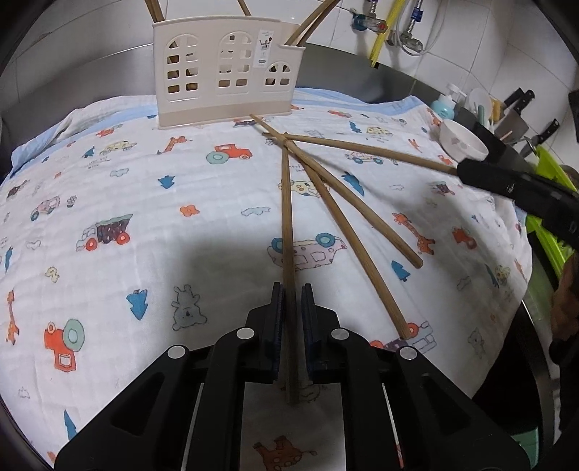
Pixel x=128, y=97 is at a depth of 23.3 cm.
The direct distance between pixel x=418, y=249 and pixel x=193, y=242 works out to 17.8 cm.
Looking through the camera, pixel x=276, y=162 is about 20.8 cm away.
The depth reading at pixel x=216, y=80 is 20.8 cm.
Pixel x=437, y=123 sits 39.1 cm from the camera.
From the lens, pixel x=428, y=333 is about 12.3 cm away.
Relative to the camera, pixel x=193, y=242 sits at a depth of 13.7 cm.
